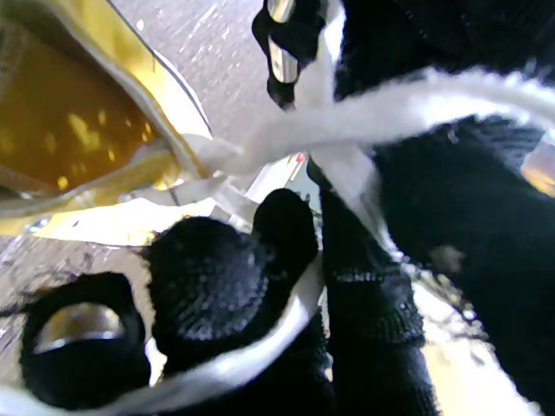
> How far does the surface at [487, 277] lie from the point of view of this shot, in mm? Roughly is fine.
61 mm
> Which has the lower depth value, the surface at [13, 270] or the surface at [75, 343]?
The surface at [75, 343]
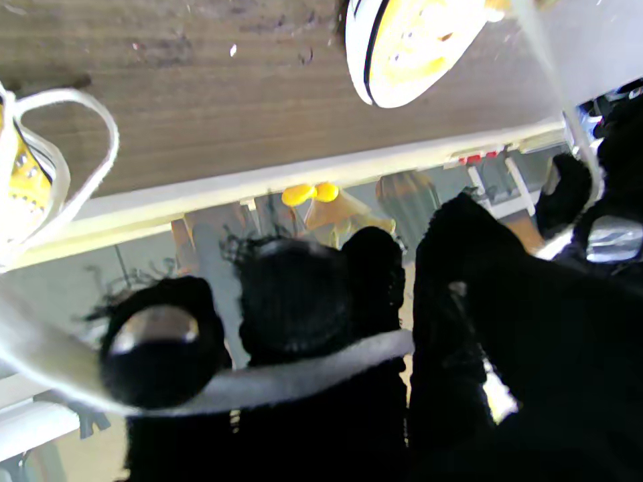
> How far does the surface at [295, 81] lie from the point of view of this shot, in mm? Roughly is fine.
267 mm
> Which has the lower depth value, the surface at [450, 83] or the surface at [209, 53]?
The surface at [209, 53]
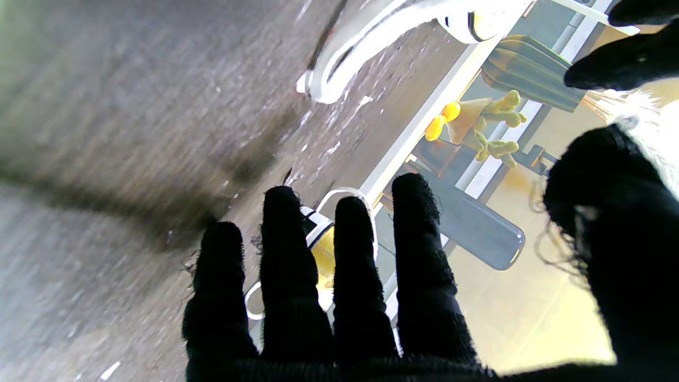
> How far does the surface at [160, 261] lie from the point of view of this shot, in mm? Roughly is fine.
124 mm
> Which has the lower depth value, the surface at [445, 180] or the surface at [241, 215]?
The surface at [241, 215]
